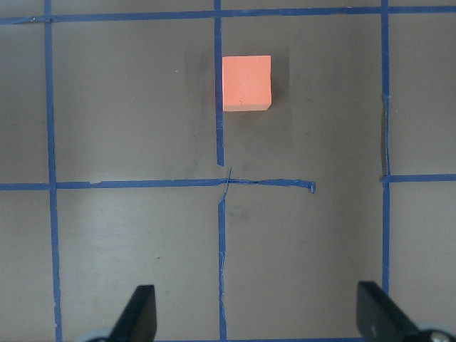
What's the spacing between the jaw tips and the orange block? ~31.1 cm
